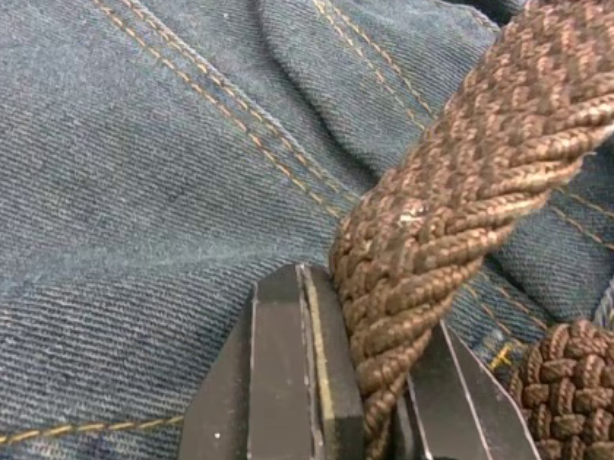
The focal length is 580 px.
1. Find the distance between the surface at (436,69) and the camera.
roughly 143 mm
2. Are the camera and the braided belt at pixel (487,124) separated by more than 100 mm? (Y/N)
N
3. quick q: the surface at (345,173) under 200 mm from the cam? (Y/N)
Y
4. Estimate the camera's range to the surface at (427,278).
roughly 64 mm
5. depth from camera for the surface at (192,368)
roughly 87 mm
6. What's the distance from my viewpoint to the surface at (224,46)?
roughly 132 mm
